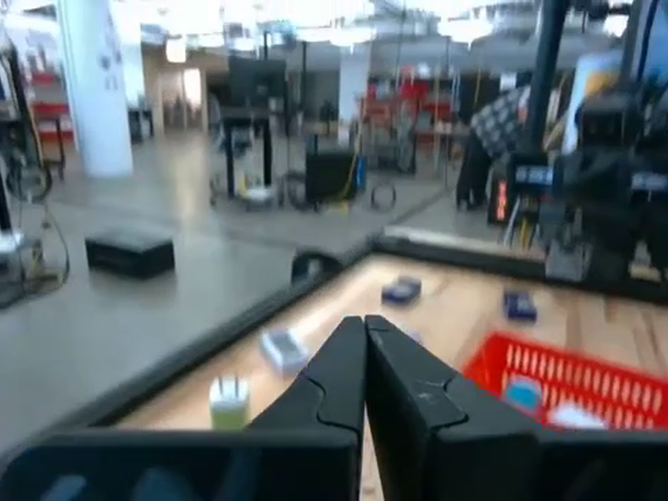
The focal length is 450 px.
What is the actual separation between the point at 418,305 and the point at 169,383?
1.089 feet

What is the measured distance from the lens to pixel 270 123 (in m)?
4.085

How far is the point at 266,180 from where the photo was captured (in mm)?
4816

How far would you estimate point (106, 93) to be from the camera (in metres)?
5.107

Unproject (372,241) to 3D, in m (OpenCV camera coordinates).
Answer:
(0.068, -0.016, 0.816)

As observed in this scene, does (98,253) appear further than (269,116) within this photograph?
No

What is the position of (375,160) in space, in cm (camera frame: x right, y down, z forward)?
(48.3, -106.0, 535.8)

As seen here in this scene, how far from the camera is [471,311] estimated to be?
0.596m

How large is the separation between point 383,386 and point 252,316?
0.462 m

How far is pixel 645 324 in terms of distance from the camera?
57.0 centimetres

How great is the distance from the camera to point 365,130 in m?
5.255

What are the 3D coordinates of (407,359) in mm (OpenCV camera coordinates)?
(13, 19, 79)

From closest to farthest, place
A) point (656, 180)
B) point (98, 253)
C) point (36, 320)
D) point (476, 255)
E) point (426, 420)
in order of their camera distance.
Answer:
point (426, 420)
point (656, 180)
point (476, 255)
point (36, 320)
point (98, 253)

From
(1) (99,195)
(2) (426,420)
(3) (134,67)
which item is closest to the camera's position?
(2) (426,420)

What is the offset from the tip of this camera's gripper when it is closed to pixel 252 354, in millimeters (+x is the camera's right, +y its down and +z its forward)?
(-94, 90, 366)

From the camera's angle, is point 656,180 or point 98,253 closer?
point 656,180

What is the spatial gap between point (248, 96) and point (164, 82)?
213.0 centimetres

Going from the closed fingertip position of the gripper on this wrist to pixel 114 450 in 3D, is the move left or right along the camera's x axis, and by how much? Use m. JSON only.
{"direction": "left", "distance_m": 0.024}

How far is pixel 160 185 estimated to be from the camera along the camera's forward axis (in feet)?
17.060

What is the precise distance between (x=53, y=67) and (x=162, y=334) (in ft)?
14.460

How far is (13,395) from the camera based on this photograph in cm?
165.2

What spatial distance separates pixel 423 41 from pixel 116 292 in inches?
162.78

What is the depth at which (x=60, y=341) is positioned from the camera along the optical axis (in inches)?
80.13

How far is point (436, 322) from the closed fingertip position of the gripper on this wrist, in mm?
473

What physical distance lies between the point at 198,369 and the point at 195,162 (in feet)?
18.742

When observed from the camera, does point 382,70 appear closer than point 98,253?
No

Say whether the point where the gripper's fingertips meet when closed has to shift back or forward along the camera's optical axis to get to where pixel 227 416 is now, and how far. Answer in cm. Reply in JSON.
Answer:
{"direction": "forward", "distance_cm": 23.8}
